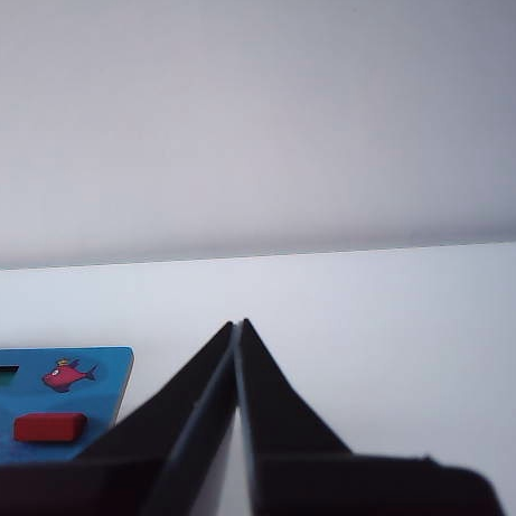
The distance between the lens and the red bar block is 260 mm.
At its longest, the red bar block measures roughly 35 mm.
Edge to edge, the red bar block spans 14 mm.
